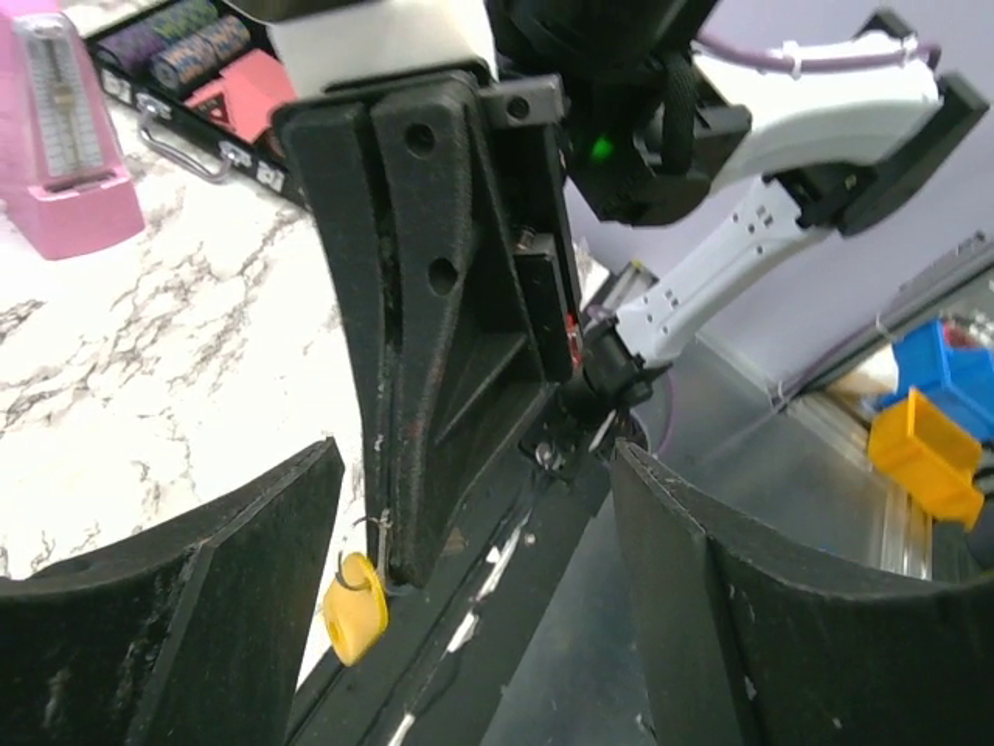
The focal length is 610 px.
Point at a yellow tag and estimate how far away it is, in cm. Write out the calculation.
Position in the image: (357, 617)
Endpoints: (323, 617), (384, 599)
Apparent size = √((384 − 323)² + (617 − 599)²) = 64 px
Physical size ≈ 1.6 cm
Distance = focal length × physical size ÷ apparent size = 610 × 1.6 ÷ 64 = 15.2 cm
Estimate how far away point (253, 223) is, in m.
0.660
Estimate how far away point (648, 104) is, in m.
0.243
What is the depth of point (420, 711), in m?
0.482
